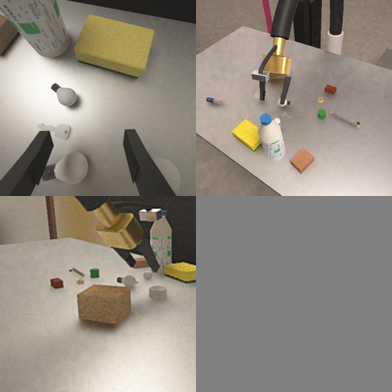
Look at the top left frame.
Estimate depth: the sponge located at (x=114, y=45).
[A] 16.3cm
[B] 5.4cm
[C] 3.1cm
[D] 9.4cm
A
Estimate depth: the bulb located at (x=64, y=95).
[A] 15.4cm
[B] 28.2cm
A
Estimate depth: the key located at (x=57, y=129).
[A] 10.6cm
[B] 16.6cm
B
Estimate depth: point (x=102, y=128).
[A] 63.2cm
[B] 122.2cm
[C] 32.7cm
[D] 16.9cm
D
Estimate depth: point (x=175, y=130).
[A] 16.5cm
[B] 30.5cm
A
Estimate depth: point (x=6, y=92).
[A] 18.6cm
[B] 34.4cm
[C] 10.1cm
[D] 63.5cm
A
